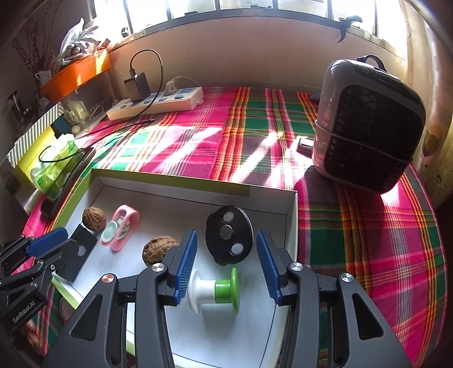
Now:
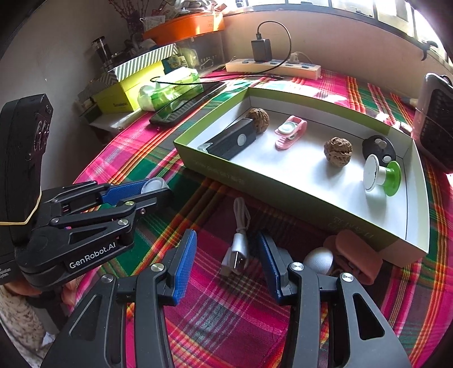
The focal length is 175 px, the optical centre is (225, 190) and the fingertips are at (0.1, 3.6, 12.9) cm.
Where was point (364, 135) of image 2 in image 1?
[220, 201]
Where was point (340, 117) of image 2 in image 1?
[181, 187]
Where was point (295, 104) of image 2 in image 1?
[132, 181]
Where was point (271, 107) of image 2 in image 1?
[117, 185]
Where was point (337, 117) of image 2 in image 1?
[178, 188]
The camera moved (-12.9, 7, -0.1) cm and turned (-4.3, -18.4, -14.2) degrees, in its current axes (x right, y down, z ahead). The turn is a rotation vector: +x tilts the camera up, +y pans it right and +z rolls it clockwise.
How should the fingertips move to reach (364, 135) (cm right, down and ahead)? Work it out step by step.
Match in image 1: (220, 201)
Lens distortion: too large to triangulate
Estimated depth ≈ 15.6 cm
Right of the camera ≈ 17.2 cm
Down from the camera ≈ -6.7 cm
Offset = (right, down, depth) − fingertips = (17.2, -6.7, 15.6) − (0.1, 3.6, 12.9) = (17.1, -10.3, 2.7) cm
Between the fingers? no
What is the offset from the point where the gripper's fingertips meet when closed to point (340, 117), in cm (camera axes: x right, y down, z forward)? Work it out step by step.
Match in image 1: (181, 187)
Lens distortion: too large to triangulate
Estimated depth ≈ 16.5 cm
Right of the camera ≈ 14.1 cm
Down from the camera ≈ -8.9 cm
Offset = (right, down, depth) − fingertips = (14.1, -8.9, 16.5) − (0.1, 3.6, 12.9) = (14.0, -12.5, 3.6) cm
Between the fingers? no
